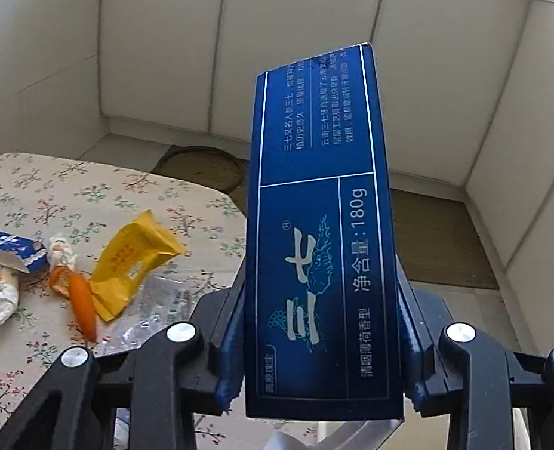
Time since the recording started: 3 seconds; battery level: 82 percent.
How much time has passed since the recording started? 3 seconds have passed since the recording started.
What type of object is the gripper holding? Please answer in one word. Box
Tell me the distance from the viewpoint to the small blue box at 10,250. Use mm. 345
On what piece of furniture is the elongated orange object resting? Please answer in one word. Table
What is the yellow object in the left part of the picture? A crumpled wrapper
